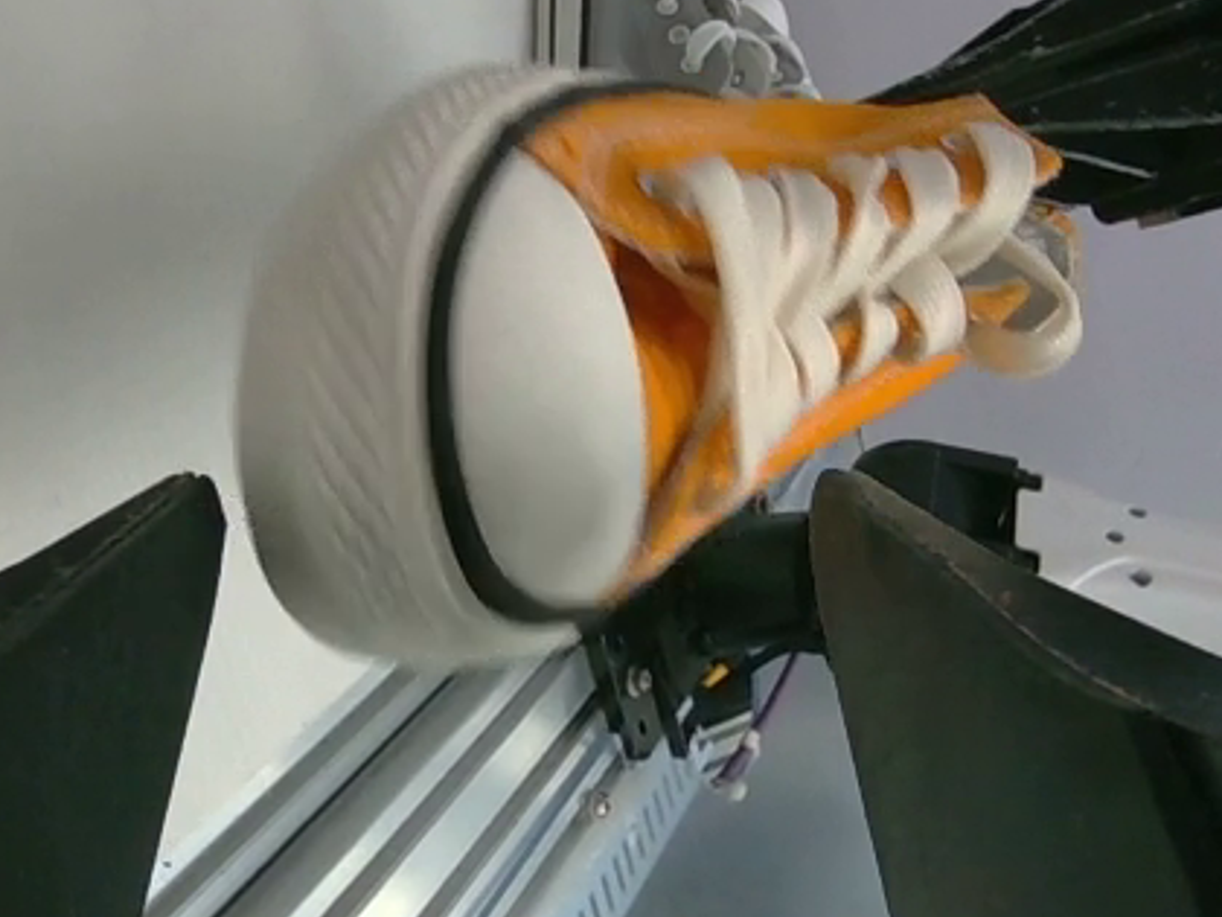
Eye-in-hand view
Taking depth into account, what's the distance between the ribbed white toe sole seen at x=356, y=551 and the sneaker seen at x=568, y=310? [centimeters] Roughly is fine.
Around 4 centimeters, point to point.
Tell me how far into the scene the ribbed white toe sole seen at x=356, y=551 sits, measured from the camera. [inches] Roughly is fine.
Approximately 5 inches.
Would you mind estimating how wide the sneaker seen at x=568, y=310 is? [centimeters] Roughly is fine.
Best guess: 7 centimeters.
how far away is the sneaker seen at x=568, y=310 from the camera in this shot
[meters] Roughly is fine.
Its depth is about 0.14 meters.
